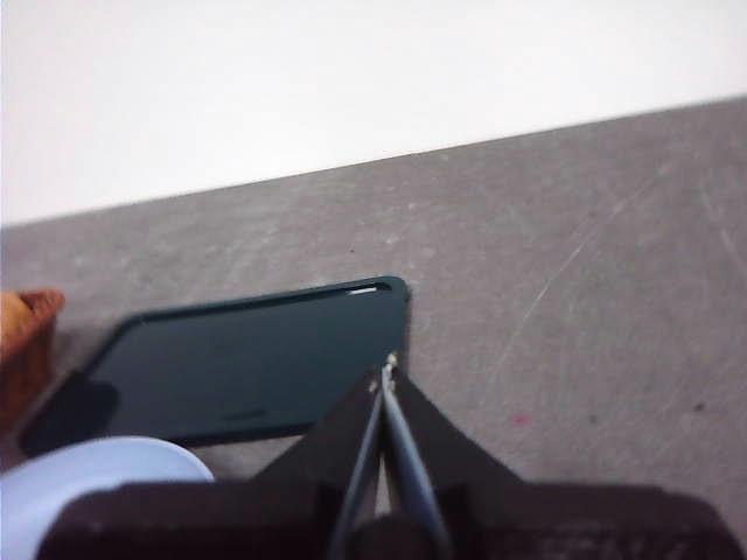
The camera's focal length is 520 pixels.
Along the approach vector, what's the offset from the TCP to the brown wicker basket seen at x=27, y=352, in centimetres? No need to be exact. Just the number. 24
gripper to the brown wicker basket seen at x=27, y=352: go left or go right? left
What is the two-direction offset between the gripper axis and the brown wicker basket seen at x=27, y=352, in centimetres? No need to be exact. 26 to the left; 12 down
